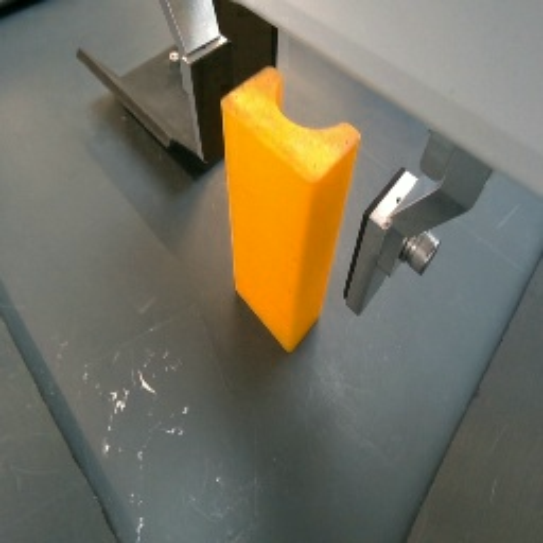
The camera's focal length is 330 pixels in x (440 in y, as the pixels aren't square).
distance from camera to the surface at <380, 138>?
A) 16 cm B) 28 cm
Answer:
B
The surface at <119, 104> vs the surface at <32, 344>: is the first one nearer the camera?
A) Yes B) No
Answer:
B
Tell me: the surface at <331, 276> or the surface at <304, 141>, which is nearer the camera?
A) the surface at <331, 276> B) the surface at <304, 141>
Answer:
B
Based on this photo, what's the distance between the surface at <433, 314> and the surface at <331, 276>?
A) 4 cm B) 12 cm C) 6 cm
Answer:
C
